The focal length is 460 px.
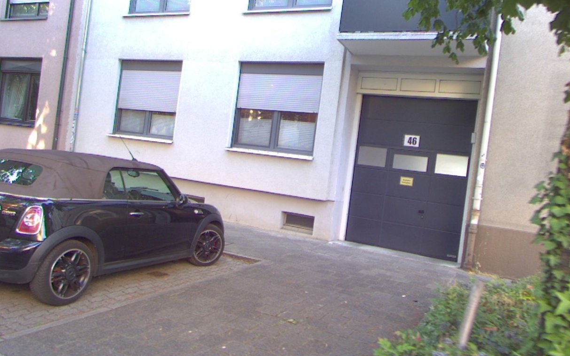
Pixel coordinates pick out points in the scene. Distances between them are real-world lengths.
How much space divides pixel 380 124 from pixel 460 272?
3333 mm

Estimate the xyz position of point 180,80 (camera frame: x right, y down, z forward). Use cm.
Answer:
(-252, -226, 1141)

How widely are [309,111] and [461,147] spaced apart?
3151 millimetres

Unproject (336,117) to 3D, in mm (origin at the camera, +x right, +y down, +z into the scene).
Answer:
(1052, -1174, 9285)

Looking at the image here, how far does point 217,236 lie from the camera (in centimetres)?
692

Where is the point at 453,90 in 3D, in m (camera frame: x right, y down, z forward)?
(3.26, -1.62, 8.82)

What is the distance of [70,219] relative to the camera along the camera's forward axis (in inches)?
182

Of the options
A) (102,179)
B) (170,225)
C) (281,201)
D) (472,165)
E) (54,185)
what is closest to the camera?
(54,185)

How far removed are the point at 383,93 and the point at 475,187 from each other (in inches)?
104

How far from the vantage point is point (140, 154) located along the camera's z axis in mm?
11722

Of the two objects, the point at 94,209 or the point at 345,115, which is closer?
the point at 94,209

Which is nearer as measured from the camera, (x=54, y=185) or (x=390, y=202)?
(x=54, y=185)

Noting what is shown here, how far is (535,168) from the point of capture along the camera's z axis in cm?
764

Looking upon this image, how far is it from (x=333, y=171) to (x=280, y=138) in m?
1.48

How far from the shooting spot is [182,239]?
20.5 feet

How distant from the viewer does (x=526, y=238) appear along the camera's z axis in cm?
761

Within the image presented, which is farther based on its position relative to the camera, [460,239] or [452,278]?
[460,239]

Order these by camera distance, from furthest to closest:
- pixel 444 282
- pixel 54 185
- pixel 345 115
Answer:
pixel 345 115 > pixel 444 282 > pixel 54 185

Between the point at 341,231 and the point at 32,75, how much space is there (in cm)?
1048

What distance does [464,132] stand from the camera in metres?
8.82

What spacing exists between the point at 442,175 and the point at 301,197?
2860 millimetres

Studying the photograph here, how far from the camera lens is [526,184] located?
771 cm

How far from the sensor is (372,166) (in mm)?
9670
